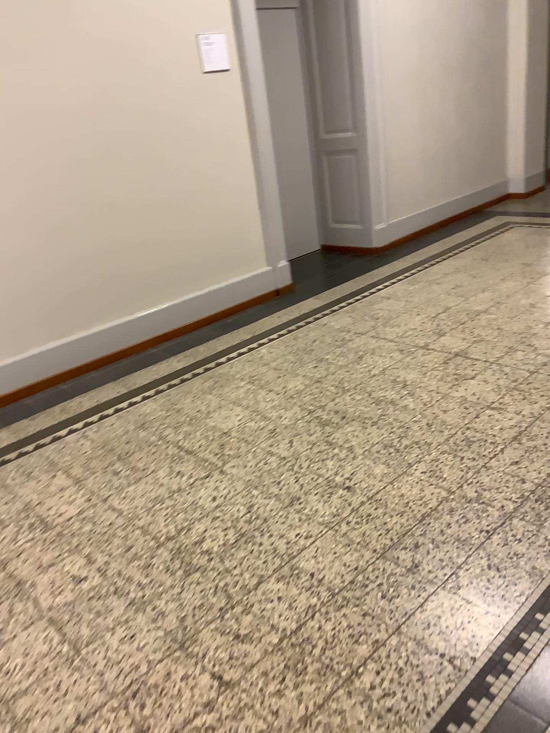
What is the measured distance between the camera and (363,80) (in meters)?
4.77

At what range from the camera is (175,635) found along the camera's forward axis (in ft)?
5.43

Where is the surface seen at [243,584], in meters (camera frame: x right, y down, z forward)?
(-0.09, 0.67, 1.80)

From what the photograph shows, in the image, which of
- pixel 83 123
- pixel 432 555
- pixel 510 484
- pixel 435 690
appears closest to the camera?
pixel 435 690

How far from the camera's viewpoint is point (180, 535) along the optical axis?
205 cm

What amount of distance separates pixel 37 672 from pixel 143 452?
3.59ft

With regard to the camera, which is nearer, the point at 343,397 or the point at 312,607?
the point at 312,607

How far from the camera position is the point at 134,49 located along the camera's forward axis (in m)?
3.44

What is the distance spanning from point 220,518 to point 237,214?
2.62 metres

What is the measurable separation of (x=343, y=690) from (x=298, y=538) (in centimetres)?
57

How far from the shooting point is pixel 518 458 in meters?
2.23

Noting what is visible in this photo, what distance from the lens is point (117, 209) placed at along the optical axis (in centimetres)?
357

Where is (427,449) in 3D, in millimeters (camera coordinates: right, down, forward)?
(594, 353, 2363)

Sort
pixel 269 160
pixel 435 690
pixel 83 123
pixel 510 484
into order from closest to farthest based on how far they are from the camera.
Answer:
pixel 435 690
pixel 510 484
pixel 83 123
pixel 269 160

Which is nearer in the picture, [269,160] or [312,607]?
[312,607]

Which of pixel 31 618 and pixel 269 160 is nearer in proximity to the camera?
pixel 31 618

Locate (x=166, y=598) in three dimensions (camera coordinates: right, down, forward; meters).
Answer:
(-0.32, 0.70, 1.79)

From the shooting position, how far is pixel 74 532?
7.03ft

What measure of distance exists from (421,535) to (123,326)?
2.40 meters

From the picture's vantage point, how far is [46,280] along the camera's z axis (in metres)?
3.36

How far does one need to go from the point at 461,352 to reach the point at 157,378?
1618 millimetres

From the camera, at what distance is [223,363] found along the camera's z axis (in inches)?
134

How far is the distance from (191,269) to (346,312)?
1059 millimetres
